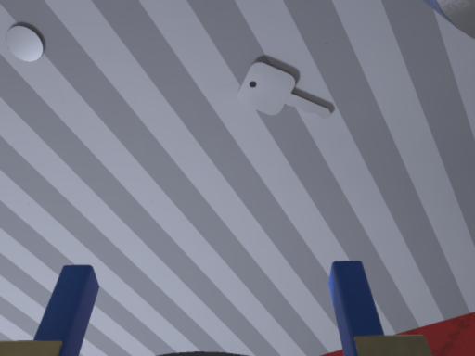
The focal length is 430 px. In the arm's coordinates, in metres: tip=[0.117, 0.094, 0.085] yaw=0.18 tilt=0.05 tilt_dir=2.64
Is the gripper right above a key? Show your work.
Key: pixel (275, 91)
Spot straight below the gripper: (228, 119)
Error right in the picture ~ 0.026 m
Error up in the picture ~ 0.021 m
Picture right, in the arm's axes = (cos(yaw), sin(yaw)) = (cos(0.18), sin(0.18)) = (0.984, 0.179)
Picture up, in the arm's axes = (-sin(yaw), cos(yaw)) = (-0.179, 0.984)
Move = error right * picture right + error up * picture up = 0.026 * (0.984, 0.179) + 0.021 * (-0.179, 0.984) = (0.022, 0.025) m
New position = tip + move = (0.117, 0.094) + (0.022, 0.025) = (0.139, 0.119) m
Length of the move = sqrt(0.022**2 + 0.025**2) = 0.033 m
Lined up (within 0.02 m)? 0.033 >= 0.02, so no
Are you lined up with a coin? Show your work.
Coin: pixel (24, 43)
Spot straight below the gripper: (228, 119)
Error right in the picture ~ -0.106 m
Error up in the picture ~ 0.047 m
Picture right, in the arm's axes = (cos(yaw), sin(yaw)) = (cos(0.18), sin(0.18)) = (0.984, 0.179)
Picture up, in the arm's axes = (-sin(yaw), cos(yaw)) = (-0.179, 0.984)
Move = error right * picture right + error up * picture up = -0.106 * (0.984, 0.179) + 0.047 * (-0.179, 0.984) = (-0.113, 0.027) m
New position = tip + move = (0.117, 0.094) + (-0.113, 0.027) = (0.004, 0.121) m
Length of the move = sqrt((-0.113)**2 + 0.027**2) = 0.116 m
Lined up (within 0.02 m)? 0.116 >= 0.02, so no
